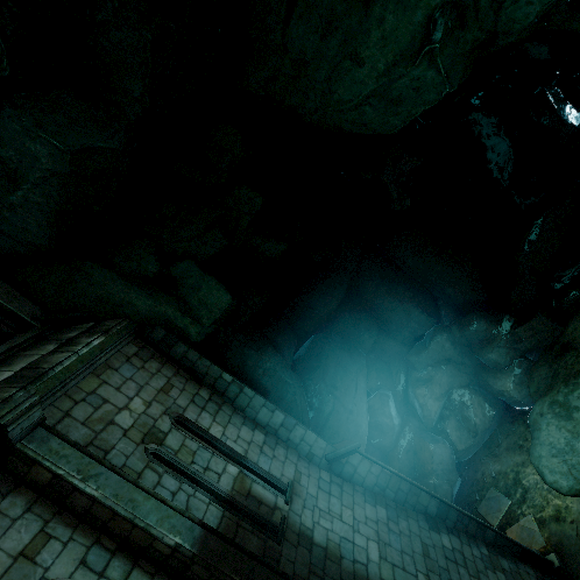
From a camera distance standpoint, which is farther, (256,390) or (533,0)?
(256,390)

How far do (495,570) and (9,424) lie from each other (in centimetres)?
1142

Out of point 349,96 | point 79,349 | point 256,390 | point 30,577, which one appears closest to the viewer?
point 30,577

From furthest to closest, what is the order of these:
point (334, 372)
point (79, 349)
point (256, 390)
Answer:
1. point (334, 372)
2. point (256, 390)
3. point (79, 349)

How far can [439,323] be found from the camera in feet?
57.3

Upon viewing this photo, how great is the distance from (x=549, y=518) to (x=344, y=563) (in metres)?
8.44

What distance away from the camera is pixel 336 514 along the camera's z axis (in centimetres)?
840

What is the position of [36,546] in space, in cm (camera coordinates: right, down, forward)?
(-331, 337, 499)

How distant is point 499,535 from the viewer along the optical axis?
1021 cm

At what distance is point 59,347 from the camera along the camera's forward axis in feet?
25.4

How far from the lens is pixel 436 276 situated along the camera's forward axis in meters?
16.4

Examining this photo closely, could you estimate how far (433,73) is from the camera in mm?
6541

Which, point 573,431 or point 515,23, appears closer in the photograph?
point 515,23

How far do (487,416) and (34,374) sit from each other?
16.5 metres

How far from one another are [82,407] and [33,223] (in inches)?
145

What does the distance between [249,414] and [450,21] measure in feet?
28.9

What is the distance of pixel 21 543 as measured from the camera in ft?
16.2

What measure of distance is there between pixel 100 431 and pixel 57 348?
81.8 inches

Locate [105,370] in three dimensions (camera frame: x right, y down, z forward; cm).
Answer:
(-378, 168, 783)

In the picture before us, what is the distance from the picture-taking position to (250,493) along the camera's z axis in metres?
7.57

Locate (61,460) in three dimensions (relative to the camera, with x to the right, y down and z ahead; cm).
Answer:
(-326, 245, 545)

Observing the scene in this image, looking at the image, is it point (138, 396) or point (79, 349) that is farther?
point (79, 349)

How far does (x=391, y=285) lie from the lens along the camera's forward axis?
649 inches
